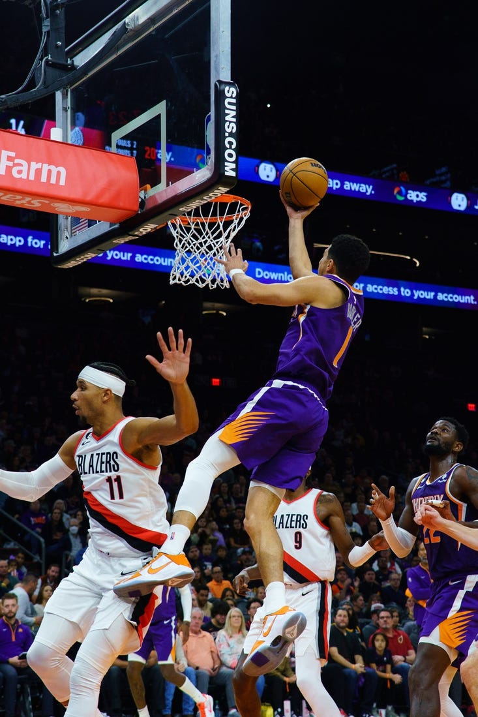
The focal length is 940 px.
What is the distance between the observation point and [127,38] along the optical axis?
7.41 metres

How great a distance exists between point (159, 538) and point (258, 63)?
22801 millimetres

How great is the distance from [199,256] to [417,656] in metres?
3.88

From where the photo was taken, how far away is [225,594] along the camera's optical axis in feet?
43.7

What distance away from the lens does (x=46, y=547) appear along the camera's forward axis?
14352 mm

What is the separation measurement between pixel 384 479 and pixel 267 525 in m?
14.9

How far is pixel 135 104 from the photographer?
738 centimetres

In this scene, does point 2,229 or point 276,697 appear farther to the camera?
point 2,229

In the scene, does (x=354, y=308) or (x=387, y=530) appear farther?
(x=387, y=530)

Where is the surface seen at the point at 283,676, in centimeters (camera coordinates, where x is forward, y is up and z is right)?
(1204, -409, 57)

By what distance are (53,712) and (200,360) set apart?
14143mm

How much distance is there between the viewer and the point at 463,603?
6.57 meters

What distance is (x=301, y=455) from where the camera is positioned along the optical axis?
17.9 ft

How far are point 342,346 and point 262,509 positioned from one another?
1.09m

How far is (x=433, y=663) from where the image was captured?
635 cm

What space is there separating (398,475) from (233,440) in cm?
1815

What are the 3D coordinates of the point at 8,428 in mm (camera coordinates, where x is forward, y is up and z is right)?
(18016, -1356, -4446)

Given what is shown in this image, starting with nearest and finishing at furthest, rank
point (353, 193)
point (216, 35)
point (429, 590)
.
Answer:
point (216, 35), point (429, 590), point (353, 193)

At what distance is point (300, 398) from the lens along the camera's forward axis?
533 cm

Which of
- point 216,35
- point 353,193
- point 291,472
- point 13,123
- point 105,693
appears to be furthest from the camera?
point 353,193

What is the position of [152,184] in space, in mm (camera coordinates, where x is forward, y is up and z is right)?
(7145, 1330, -657)

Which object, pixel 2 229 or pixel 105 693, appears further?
pixel 2 229

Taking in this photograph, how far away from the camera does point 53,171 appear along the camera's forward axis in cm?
690
